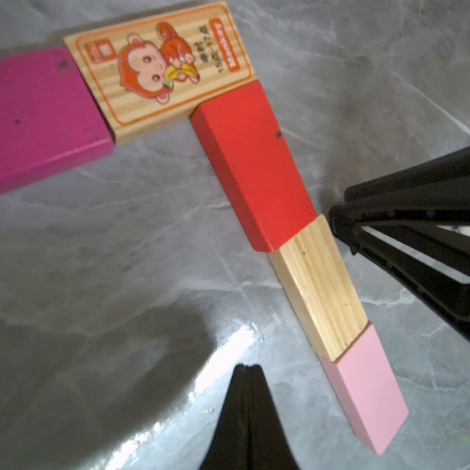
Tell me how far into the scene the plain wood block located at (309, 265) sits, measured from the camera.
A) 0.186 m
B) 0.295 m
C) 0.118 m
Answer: C
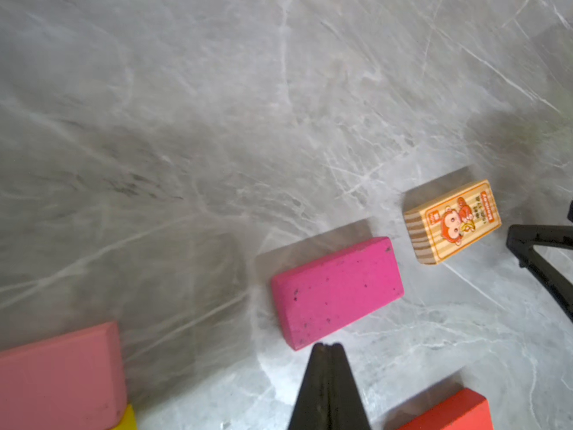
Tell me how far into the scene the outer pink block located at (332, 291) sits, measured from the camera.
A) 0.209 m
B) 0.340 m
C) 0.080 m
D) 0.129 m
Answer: D
